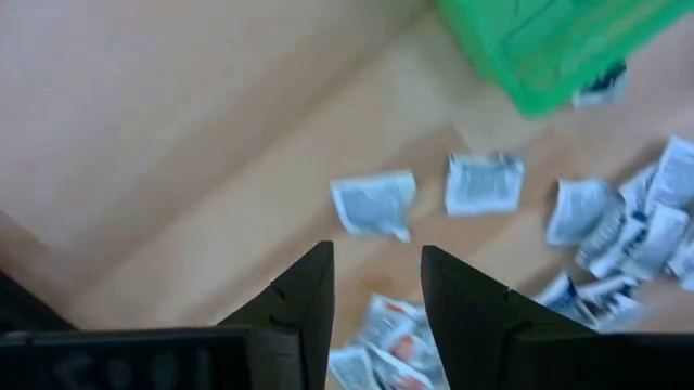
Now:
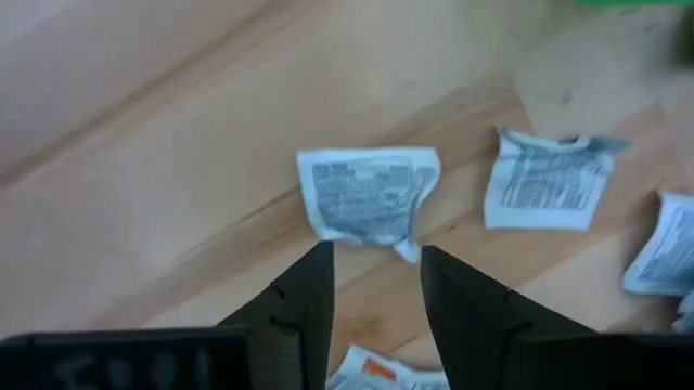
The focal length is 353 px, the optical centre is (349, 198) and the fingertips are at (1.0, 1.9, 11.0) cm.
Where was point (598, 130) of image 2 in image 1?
[512, 149]
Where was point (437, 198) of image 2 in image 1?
[415, 201]
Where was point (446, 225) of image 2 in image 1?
[423, 216]
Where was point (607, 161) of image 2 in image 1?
[520, 168]
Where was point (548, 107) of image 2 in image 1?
[478, 139]
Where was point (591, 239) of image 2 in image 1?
[519, 215]
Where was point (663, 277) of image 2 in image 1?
[568, 234]
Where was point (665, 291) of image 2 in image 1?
[571, 243]
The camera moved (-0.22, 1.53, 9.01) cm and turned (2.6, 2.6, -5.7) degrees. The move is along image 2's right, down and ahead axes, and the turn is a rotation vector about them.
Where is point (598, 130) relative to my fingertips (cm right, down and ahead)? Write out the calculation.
Same point in image 1: (512, 149)
Lens distortion: small
Without the rotation = (512, 149) rotated by (-2.6, -2.6, 5.7) degrees = (495, 181)
Disparity in x = 495 - 598 = -103 px
Pixels from centre = 495 - 349 = 146 px
Depth = (focal length · move right - pixels from centre · move ahead) / disparity = (353 · (-0.22) - 146 · 9.01) / (-103) = (-77.66 - 1315.46) / (-103) = -1393.12 / (-103) = 13.5 cm
Right of the camera = (x - centre x) · depth / focal length = (598 - 349) · 13.5 / 353 = 9.5 cm
Down from the camera = (y - centre y) · depth / focal length = (130 - 198) · 13.5 / 353 = -2.6 cm
From the fingertips = (right, down, depth) - fingertips = (9.5, -2.6, 13.5) - (1.0, 1.9, 11.0) = (8.5, -4.5, 2.5) cm
Between the fingers? no
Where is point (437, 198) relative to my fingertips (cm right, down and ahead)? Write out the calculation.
Same point in image 1: (415, 201)
Lens distortion: small
Without the rotation = (415, 201) rotated by (-2.6, -2.6, 5.7) degrees = (397, 223)
Disparity in x = 397 - 437 = -40 px
Pixels from centre = 397 - 349 = 48 px
Depth = (focal length · move right - pixels from centre · move ahead) / disparity = (353 · (-0.22) - 48 · 9.01) / (-40) = (-77.66 - 432.48) / (-40) = -510.14 / (-40) = 12.8 cm
Right of the camera = (x - centre x) · depth / focal length = (437 - 349) · 12.8 / 353 = 3.2 cm
Down from the camera = (y - centre y) · depth / focal length = (198 - 198) · 12.8 / 353 = 0.0 cm
From the fingertips = (right, down, depth) - fingertips = (3.2, 0.0, 12.8) - (1.0, 1.9, 11.0) = (2.2, -1.9, 1.8) cm
Between the fingers? no
